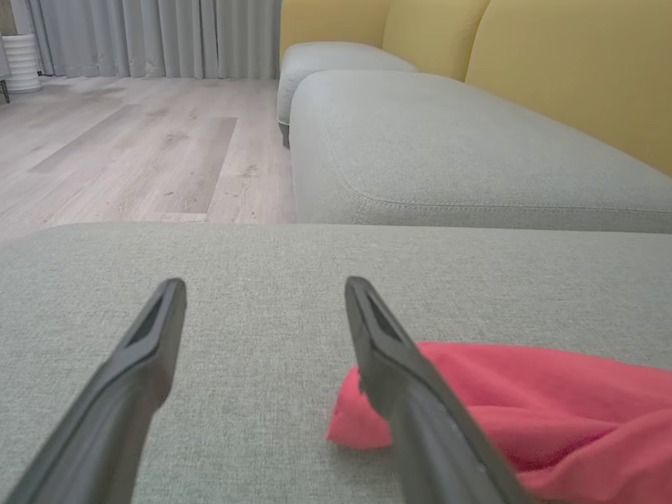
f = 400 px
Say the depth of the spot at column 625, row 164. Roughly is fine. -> Roughly 27 in.
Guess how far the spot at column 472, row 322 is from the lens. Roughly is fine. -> Around 10 in.
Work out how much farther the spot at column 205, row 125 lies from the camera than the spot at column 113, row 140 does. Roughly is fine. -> About 13 in.
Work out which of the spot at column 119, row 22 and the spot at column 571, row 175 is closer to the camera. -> The spot at column 571, row 175 is the nearer one.
